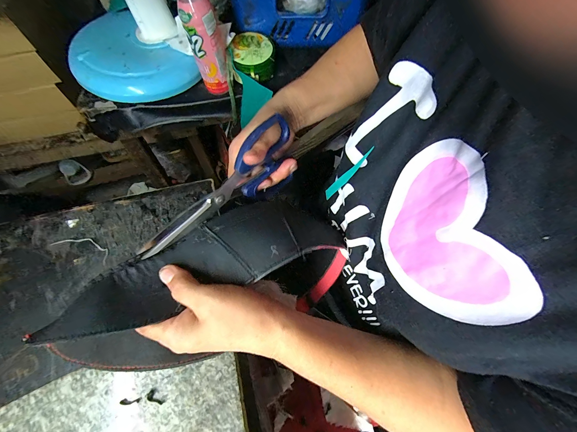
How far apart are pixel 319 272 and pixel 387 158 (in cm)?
14.9

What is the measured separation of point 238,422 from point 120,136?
2.058 feet

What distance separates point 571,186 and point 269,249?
0.191 m

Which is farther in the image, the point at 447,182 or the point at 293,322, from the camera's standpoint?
the point at 293,322

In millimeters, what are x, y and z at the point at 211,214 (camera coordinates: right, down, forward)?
(-76, -1, 246)

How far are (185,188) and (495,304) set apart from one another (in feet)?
1.125

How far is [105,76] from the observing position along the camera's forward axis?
0.496 m

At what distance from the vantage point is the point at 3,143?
712 millimetres

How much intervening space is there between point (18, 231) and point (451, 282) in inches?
18.70

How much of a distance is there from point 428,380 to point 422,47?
267 millimetres

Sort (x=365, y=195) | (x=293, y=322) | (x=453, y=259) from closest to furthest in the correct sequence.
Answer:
1. (x=453, y=259)
2. (x=293, y=322)
3. (x=365, y=195)

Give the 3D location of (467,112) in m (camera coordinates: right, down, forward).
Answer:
(0.109, -0.063, 0.151)

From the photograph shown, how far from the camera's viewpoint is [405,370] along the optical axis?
22.2 centimetres

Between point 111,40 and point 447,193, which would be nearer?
point 447,193

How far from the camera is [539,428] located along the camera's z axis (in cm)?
15.4

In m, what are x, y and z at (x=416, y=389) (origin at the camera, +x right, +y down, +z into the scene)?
(0.109, 0.147, 0.212)

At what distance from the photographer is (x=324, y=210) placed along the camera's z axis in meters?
0.308

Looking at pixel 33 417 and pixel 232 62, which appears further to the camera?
pixel 232 62

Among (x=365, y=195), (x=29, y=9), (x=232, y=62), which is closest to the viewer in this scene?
(x=365, y=195)

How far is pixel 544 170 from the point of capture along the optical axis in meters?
0.121

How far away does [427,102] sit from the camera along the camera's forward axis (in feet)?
0.575

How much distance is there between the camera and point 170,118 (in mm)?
560

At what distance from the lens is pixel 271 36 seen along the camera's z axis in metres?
0.548
